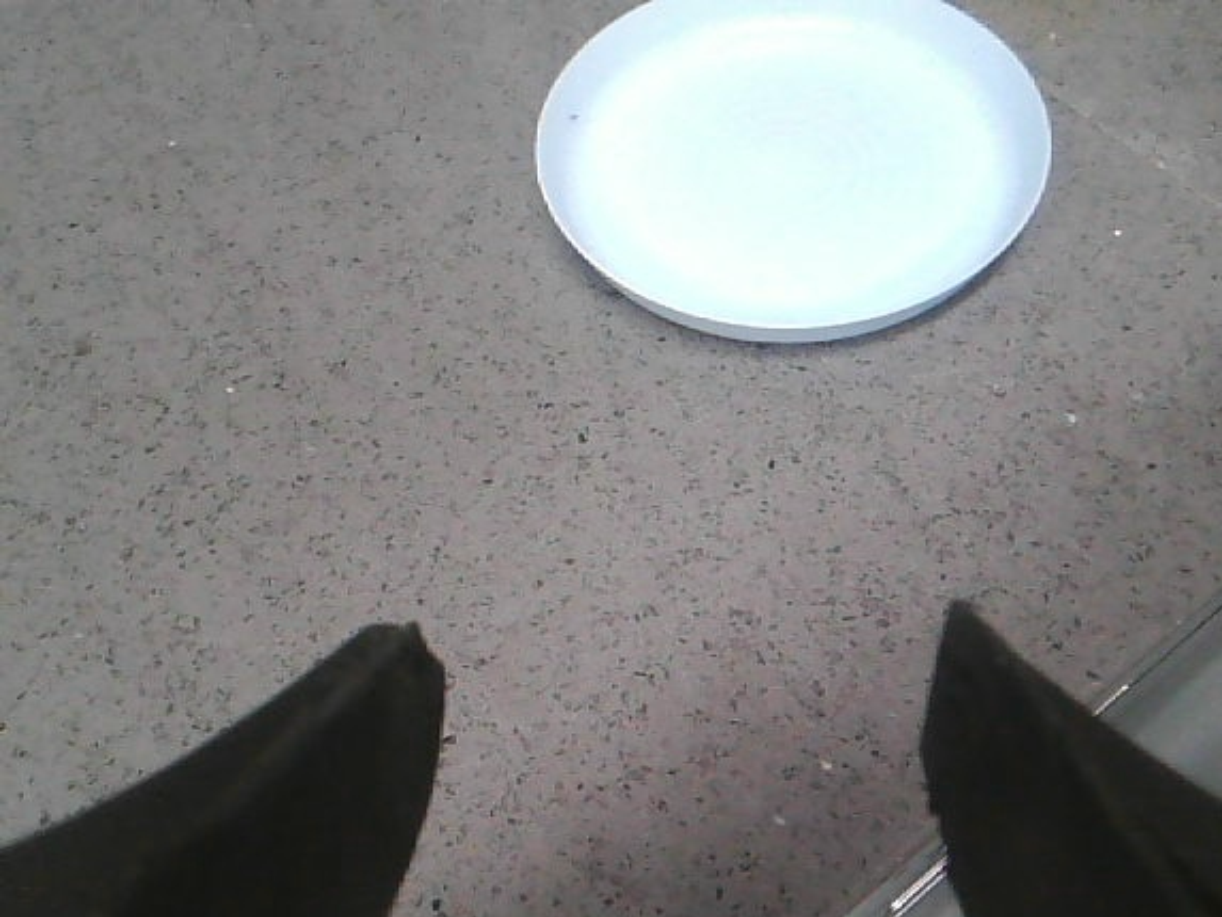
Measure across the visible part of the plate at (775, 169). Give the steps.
True span ≈ 17.9 cm
Edge pixels: (538, 171), (1046, 171)
Span in the image = 1046 - 538 = 508 px
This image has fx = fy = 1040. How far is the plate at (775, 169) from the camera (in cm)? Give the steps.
Distance = focal length × true span / span in the image = 1040 × 17.9 / 508 = 36.6 cm
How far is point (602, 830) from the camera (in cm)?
27.2
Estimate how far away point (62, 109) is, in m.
0.44
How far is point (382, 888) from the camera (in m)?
0.10
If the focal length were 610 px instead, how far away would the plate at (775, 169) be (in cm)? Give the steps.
Distance = focal length × true span / span in the image = 610 × 17.9 / 508 = 21.5 cm
